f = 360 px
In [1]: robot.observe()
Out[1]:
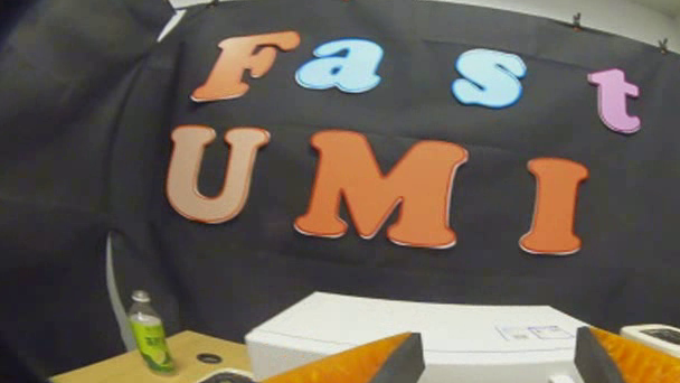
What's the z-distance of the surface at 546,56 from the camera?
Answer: About 0.852 metres
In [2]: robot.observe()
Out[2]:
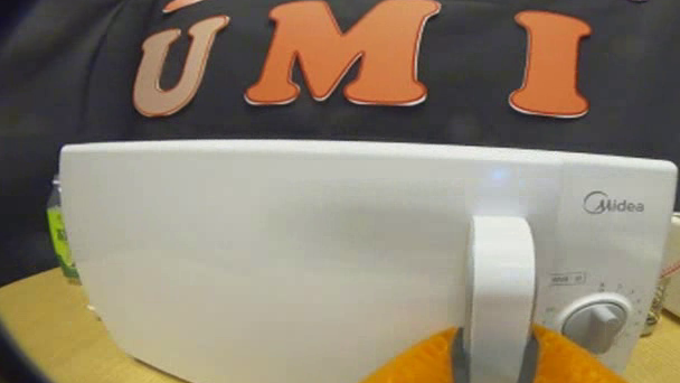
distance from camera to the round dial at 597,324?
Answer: About 0.136 metres
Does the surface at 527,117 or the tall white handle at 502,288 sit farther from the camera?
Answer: The surface at 527,117
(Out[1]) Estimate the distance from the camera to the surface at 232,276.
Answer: About 0.924 metres
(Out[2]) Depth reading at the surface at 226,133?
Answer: About 0.804 metres
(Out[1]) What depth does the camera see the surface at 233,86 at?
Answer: About 1.055 metres
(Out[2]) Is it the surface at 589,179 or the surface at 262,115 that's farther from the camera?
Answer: The surface at 262,115
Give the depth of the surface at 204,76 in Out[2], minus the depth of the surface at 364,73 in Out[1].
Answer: -0.150 metres
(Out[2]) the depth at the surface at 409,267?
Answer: About 0.144 metres
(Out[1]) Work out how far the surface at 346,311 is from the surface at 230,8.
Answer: About 1.288 metres
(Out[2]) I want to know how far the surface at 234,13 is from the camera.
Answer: About 0.801 metres
